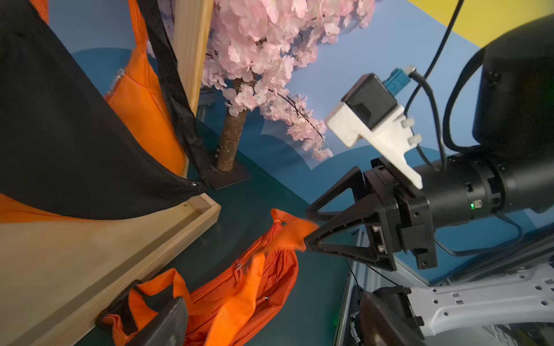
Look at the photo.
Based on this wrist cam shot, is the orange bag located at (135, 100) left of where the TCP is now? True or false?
true
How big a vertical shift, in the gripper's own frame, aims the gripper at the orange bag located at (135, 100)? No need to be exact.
up 3 inches
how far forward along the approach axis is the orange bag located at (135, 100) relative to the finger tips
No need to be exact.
~8 inches
